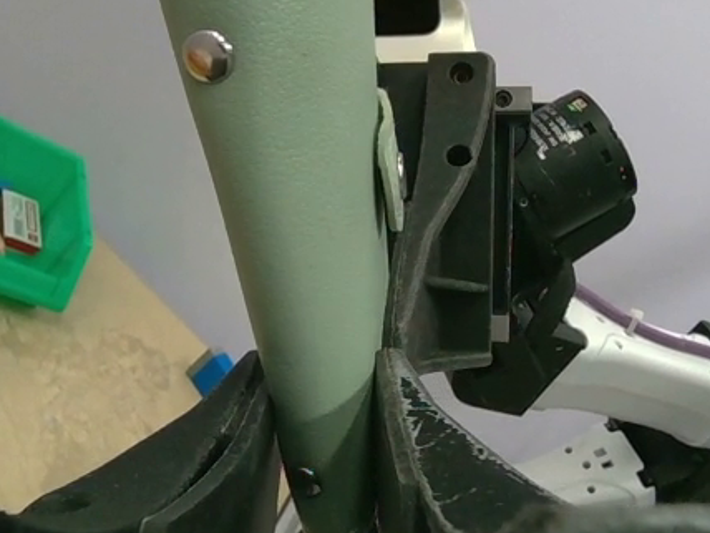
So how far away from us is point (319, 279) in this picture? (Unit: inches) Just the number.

4.0

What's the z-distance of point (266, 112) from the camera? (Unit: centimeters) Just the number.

9.1

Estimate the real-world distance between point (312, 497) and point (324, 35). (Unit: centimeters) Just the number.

7.6

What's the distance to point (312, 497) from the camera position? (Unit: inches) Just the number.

4.8

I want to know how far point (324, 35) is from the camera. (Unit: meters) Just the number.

0.090

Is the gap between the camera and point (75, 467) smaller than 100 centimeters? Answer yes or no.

yes

